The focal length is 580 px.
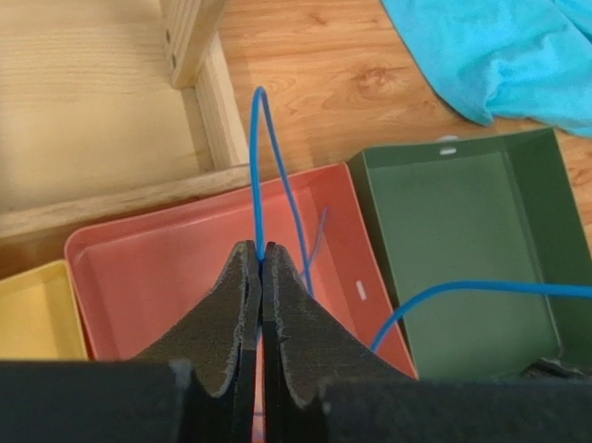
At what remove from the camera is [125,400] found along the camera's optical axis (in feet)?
0.105

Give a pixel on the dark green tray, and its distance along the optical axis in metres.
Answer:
(476, 251), 0.511 metres

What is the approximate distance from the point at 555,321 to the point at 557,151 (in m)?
0.149

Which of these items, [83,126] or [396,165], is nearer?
[83,126]

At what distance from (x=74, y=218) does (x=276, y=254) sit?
25.6 centimetres

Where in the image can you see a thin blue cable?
[255, 158]

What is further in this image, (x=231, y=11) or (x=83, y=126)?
(x=231, y=11)

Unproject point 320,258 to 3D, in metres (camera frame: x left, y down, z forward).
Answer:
(-0.019, 0.028, 0.459)

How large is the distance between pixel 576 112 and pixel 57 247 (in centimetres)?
46.6

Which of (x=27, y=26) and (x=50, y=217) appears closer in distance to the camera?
(x=50, y=217)

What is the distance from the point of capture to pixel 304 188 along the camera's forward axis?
461mm

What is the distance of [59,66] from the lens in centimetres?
41.3

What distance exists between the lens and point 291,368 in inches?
2.94

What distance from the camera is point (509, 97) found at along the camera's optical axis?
21.14 inches

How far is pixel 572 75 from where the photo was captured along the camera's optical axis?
54.6cm

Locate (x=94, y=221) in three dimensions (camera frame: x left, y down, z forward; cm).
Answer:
(13.0, 0.0, 36.4)

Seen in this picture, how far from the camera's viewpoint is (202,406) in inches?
1.64

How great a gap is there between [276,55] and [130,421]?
47.7 cm

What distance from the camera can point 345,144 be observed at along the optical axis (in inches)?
19.26
